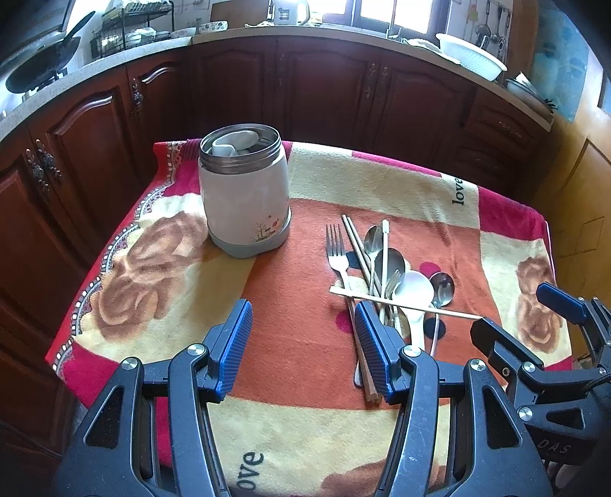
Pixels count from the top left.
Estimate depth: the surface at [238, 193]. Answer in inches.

8.2 in

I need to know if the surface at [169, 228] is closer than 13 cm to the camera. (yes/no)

no

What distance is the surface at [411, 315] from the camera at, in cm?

22.7 cm

